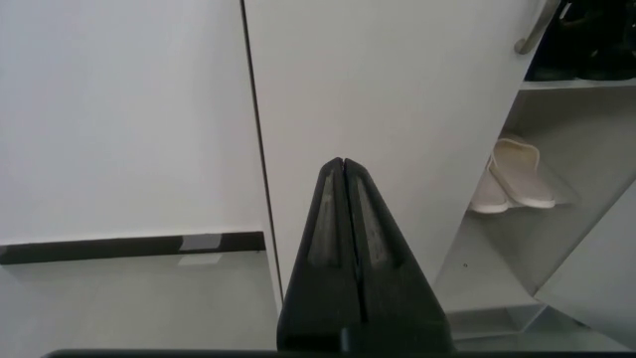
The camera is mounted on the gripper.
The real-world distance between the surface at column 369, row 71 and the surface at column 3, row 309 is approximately 91 centimeters.
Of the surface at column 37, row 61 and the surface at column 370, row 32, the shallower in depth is the surface at column 370, row 32.
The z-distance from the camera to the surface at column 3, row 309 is 69 centimeters.
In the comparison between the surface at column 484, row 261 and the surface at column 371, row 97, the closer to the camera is the surface at column 371, row 97.
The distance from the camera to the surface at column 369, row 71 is 27 centimeters.
